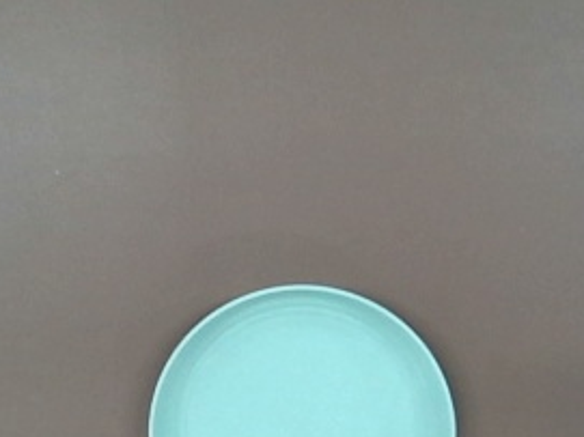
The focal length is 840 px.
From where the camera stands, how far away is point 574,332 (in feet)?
1.77

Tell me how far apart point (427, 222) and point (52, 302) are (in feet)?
0.83

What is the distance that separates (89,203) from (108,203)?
13 millimetres

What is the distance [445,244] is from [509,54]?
125mm

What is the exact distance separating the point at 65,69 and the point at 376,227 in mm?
224

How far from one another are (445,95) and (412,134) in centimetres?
3.1

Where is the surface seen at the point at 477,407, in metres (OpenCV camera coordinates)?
(0.123, 0.126, 0.544)

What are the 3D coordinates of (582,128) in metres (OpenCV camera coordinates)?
(0.184, -0.056, 0.539)

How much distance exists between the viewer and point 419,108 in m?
0.54

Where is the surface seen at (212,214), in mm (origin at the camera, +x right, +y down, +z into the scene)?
(-52, -2, 547)

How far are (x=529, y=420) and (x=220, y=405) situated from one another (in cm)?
20.5

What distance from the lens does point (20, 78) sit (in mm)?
550

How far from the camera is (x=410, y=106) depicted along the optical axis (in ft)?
1.78

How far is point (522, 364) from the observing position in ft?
1.78

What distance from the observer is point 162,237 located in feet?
1.80

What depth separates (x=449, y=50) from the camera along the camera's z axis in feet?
1.77

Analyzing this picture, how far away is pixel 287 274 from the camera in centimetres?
54.7

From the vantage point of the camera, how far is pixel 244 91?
0.55m
